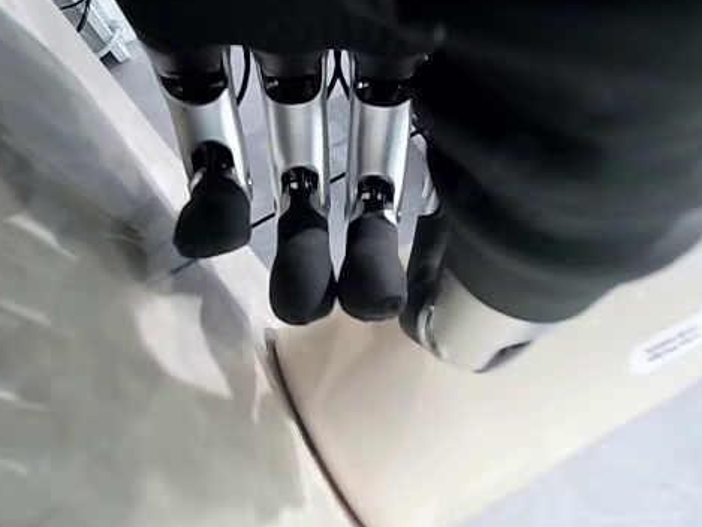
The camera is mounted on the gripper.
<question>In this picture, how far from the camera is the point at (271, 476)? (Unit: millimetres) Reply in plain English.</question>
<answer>Estimated at 105 mm.</answer>
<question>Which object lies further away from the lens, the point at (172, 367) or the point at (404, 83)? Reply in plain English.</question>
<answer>The more distant is the point at (404, 83).</answer>
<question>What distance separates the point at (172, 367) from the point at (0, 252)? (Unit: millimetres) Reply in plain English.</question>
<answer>Looks like 37 mm.</answer>
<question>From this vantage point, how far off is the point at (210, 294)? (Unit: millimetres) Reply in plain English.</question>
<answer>143 mm from the camera.</answer>
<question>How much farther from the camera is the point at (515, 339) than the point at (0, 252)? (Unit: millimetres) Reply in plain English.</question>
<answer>Close to 38 mm.</answer>
